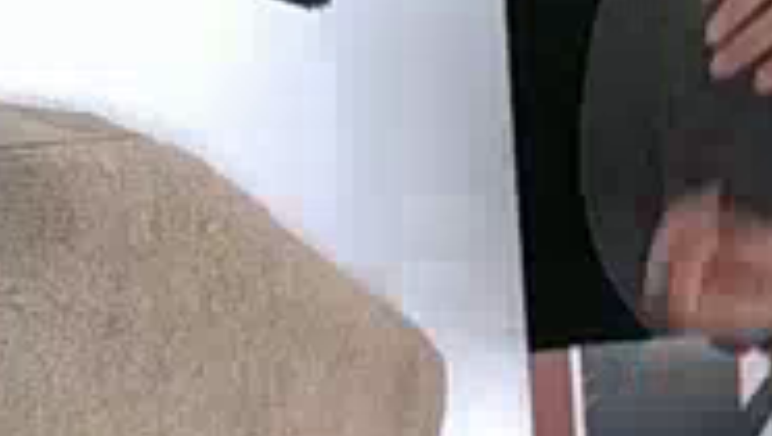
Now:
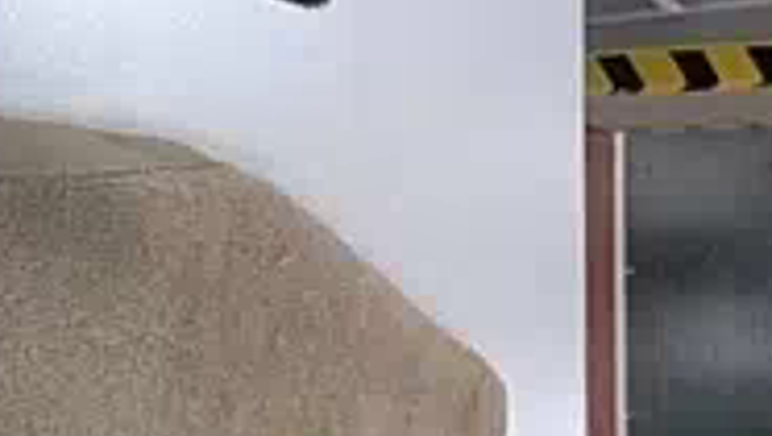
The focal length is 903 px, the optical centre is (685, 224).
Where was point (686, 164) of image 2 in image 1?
hidden
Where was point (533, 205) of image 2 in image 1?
[463, 180]
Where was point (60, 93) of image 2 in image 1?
out of view
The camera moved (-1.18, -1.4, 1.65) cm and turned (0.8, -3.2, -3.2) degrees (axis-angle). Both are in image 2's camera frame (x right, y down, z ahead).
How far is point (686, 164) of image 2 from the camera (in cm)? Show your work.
Match in image 1: hidden, so can't triangulate
Depth by eye ≈ 408.4 cm
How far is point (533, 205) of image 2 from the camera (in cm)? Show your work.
Match in image 1: (463, 180)
Lens distortion: small
Without the rotation = (463, 180) rotated by (-0.8, 3.2, 3.2) degrees = (518, 182)
Shift in y = 182 − 205 = -23 px
Pixels from centre = 182 − 224 = -42 px
Depth = (focal length × move down − pixels from centre × move ahead) / shift = (903 × (-1.4) − (-42) × 1.65) / (-23) = (-1264.2 − (-69.3)) / (-23) = -1194.9 / (-23) = 52.0 cm
